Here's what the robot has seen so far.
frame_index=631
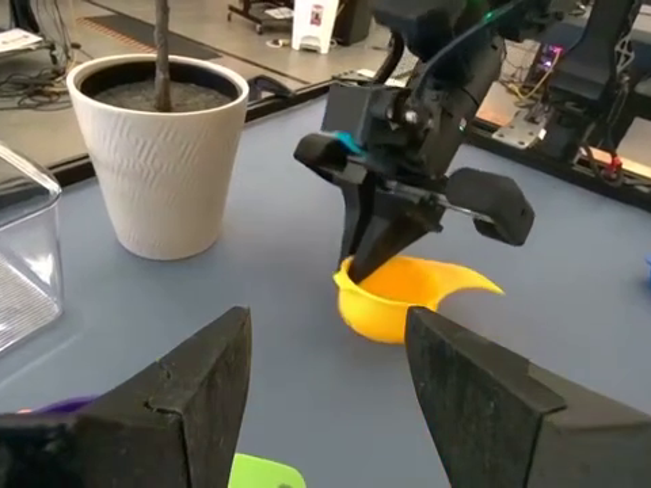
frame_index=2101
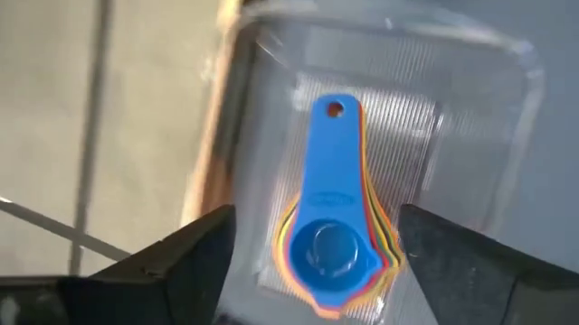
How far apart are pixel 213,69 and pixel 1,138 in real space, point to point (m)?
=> 0.300m
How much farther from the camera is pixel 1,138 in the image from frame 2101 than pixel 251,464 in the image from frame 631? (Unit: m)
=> 0.153m
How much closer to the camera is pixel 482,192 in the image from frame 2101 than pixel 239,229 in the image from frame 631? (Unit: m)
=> 0.202m
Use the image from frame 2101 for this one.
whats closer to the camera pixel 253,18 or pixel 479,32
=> pixel 479,32
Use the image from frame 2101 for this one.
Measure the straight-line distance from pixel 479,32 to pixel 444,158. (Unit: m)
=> 0.092m
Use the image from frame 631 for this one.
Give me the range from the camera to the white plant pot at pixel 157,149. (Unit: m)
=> 0.289m
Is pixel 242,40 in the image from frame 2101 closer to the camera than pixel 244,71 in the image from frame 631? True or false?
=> true
